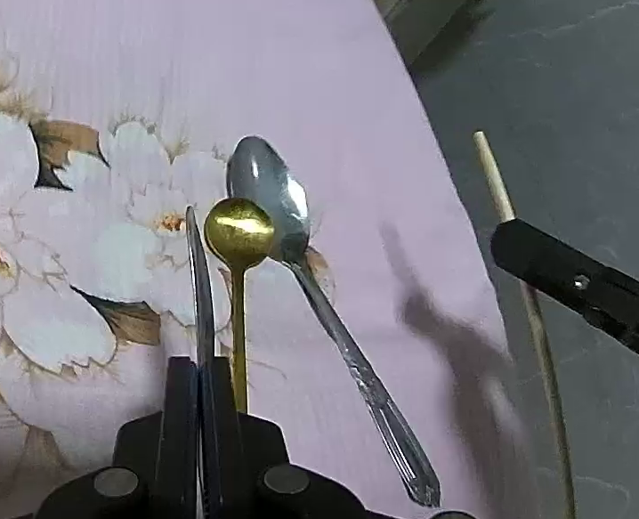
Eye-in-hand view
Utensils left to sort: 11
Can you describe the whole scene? A silver spoon and a gold-coloured spoon lie on a pale pink cloth with a floral print, beside a thin silver utensil at the black gripper in the foreground. On the right, a black jaw crosses a thin tan stick above a dark grey floor.
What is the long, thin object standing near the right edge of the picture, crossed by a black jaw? It is a thin, light tan stick that looks like wood.
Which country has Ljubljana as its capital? Slovenia
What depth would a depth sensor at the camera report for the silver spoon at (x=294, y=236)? 0.235 meters
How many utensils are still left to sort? There are 11 utensils left to sort.
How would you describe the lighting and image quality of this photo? The lighting is rather dim and the picture looks soft and slightly grainy.
